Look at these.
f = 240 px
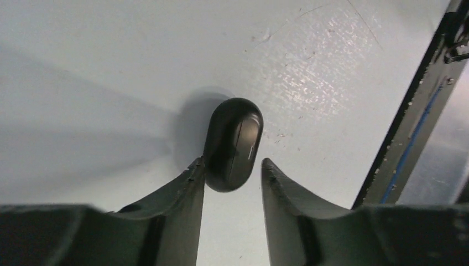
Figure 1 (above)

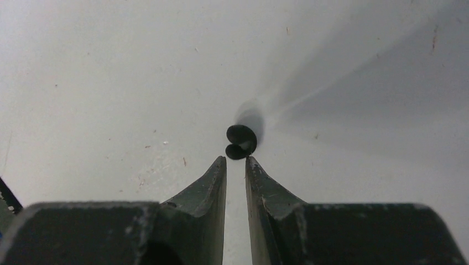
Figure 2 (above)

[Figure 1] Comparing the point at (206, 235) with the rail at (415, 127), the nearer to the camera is the point at (206, 235).
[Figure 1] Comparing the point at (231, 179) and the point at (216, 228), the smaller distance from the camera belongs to the point at (231, 179).
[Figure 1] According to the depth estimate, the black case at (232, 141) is 0.149 m from the camera.
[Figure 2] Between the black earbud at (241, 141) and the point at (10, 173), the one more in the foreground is the black earbud at (241, 141).
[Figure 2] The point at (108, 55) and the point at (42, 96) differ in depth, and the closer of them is the point at (108, 55).
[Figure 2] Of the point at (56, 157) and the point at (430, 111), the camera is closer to the point at (430, 111).
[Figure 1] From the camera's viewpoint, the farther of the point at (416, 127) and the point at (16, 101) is the point at (416, 127).
